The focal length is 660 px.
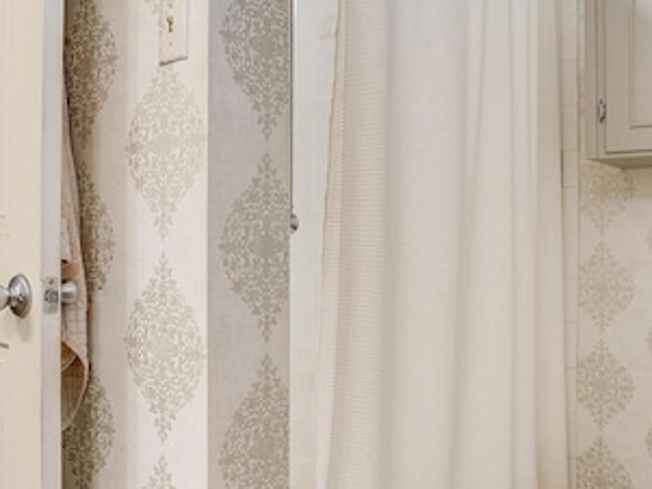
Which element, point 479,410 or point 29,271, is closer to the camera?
point 29,271

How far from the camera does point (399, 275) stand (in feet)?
5.20

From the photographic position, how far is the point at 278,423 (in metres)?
1.11

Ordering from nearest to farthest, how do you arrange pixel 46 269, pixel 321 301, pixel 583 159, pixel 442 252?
pixel 46 269 → pixel 321 301 → pixel 442 252 → pixel 583 159

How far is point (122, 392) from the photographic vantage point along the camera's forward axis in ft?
3.57

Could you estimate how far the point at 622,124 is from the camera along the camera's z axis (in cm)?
196

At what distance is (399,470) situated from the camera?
5.28 ft

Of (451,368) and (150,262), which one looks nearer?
(150,262)

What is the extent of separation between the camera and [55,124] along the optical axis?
3.16 feet

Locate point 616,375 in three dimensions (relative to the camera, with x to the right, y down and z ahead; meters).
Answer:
(0.93, 0.43, 2.27)

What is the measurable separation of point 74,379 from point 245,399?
34cm

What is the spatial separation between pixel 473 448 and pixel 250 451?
3.14 ft

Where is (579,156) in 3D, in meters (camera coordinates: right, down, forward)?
(0.84, -0.30, 2.33)

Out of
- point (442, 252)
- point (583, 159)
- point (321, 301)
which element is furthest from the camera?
point (583, 159)

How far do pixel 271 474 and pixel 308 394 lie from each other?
0.33 m

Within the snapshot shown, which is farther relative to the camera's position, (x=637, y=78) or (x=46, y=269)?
(x=637, y=78)

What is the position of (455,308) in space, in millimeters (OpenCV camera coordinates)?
(319, 160, 1711)

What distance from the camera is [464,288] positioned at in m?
1.81

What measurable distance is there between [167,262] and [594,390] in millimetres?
1781

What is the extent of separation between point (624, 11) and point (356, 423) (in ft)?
4.52

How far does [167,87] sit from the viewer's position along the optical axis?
101 centimetres

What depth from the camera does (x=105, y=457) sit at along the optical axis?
113 cm

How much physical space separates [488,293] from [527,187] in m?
0.36
